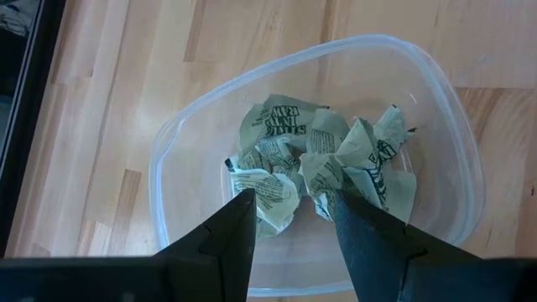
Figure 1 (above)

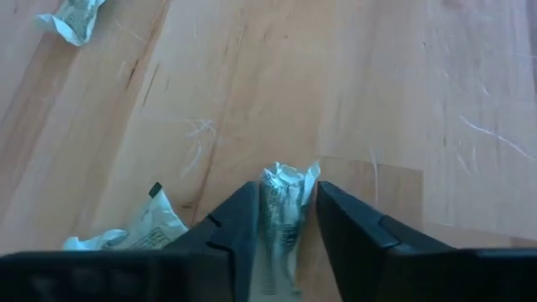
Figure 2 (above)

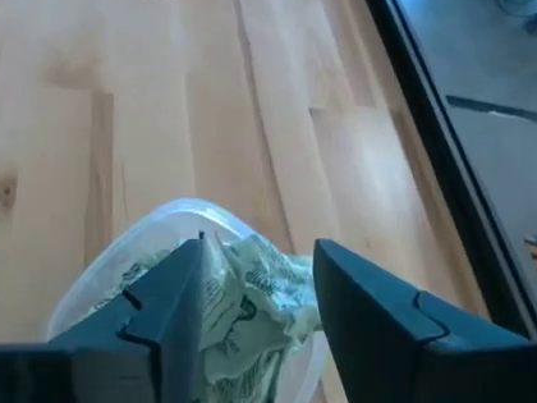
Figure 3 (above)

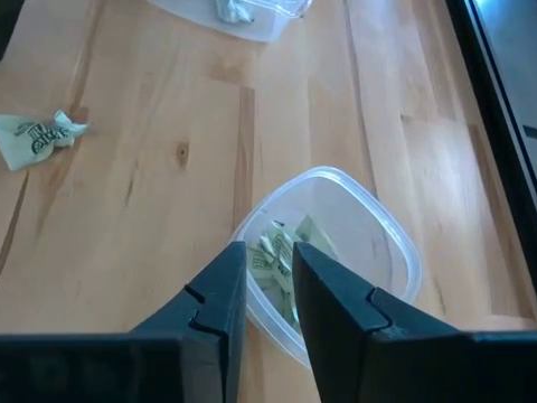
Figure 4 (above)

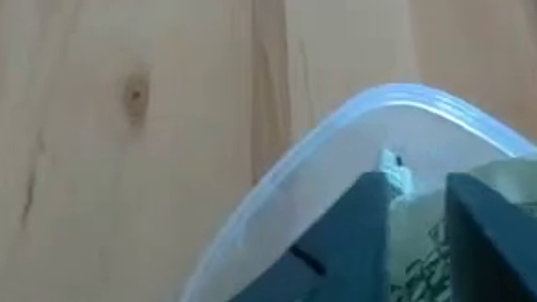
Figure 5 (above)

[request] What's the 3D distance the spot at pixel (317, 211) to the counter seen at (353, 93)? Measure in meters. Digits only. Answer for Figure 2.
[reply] 0.053
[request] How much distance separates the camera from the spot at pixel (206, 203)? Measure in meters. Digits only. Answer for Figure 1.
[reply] 0.189
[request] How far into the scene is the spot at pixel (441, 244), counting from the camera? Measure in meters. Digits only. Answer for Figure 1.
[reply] 0.063
